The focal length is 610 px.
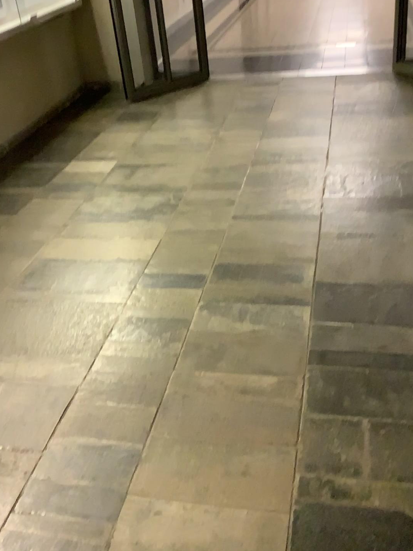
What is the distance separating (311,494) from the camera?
1.67m

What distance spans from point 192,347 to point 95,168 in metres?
1.99

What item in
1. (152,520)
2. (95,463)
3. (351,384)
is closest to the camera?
(152,520)

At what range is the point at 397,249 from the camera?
105 inches

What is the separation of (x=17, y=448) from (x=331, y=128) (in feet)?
9.73

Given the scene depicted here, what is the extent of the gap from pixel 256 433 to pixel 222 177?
1978 mm

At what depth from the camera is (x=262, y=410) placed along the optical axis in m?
1.95

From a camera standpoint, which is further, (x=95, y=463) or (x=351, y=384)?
(x=351, y=384)

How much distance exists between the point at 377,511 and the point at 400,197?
1.88m

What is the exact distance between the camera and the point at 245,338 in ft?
7.44

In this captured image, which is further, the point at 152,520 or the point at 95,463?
the point at 95,463

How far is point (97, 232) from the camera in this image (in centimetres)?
313

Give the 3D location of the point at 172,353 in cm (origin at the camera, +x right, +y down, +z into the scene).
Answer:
(-12, 28, 224)

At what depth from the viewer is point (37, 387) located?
2.16 m

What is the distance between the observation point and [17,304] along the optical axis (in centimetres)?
263

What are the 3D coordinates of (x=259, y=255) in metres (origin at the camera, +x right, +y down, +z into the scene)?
(0.24, -0.09, 2.76)

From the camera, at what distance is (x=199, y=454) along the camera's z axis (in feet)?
6.01

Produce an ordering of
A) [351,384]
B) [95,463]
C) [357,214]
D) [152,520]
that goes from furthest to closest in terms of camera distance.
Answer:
[357,214]
[351,384]
[95,463]
[152,520]

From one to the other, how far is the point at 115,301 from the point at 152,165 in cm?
148

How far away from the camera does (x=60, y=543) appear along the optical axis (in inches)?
64.2

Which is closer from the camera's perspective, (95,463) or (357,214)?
(95,463)

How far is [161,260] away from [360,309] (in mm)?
946

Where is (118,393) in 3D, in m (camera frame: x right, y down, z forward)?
(-0.30, 0.39, 2.09)
